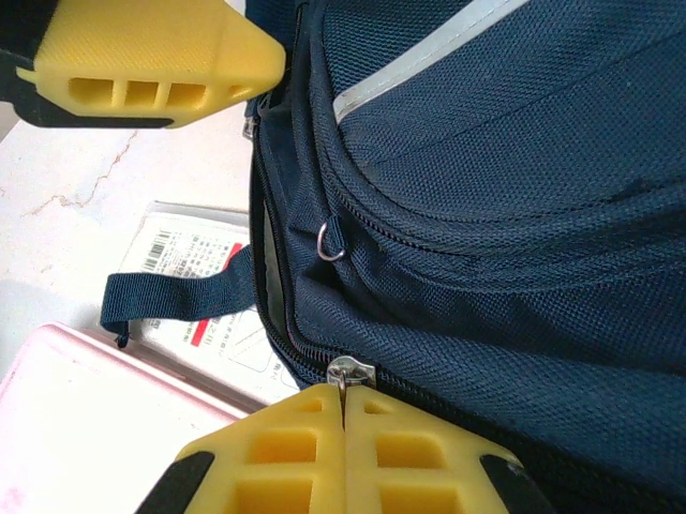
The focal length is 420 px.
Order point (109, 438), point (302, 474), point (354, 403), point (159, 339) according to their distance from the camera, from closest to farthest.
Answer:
point (302, 474) → point (354, 403) → point (109, 438) → point (159, 339)

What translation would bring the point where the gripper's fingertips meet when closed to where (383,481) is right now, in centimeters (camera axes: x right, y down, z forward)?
(0.5, -0.2, -3.6)

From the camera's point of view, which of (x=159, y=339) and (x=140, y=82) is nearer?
(x=140, y=82)

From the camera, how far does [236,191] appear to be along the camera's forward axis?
24.7 centimetres

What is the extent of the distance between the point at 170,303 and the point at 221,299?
2.4 centimetres

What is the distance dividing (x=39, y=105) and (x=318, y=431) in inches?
4.11

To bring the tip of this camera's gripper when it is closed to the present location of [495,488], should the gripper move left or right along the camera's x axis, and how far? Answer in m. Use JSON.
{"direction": "right", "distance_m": 0.020}

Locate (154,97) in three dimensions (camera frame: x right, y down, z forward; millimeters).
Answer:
(-51, -44, 115)

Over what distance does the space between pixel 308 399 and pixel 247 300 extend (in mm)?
119

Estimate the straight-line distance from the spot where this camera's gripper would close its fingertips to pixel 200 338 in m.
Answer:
0.130

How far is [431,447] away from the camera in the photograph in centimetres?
7.1

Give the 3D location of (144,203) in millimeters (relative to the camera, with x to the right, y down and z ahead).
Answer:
(-133, -36, 283)

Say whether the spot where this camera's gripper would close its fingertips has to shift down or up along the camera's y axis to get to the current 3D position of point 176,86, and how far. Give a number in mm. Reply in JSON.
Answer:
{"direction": "up", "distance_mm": 82}

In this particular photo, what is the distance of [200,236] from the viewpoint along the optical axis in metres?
0.235

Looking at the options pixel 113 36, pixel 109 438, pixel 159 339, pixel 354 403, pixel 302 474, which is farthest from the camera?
pixel 159 339

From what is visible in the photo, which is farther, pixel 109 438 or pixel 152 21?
pixel 109 438

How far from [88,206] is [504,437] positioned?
327 mm

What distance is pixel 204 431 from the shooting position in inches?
6.51

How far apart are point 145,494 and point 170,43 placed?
16.3cm

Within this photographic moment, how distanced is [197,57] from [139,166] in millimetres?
218

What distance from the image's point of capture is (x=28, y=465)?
198 mm

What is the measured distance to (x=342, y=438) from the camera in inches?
2.72

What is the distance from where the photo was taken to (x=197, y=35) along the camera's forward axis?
0.115 meters

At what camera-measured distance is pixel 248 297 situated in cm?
19.5

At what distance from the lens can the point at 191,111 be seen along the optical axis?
4.85 inches

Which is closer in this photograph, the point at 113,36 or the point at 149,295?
the point at 113,36

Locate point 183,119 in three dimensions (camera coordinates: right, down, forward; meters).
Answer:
(-0.047, -0.041, 0.126)
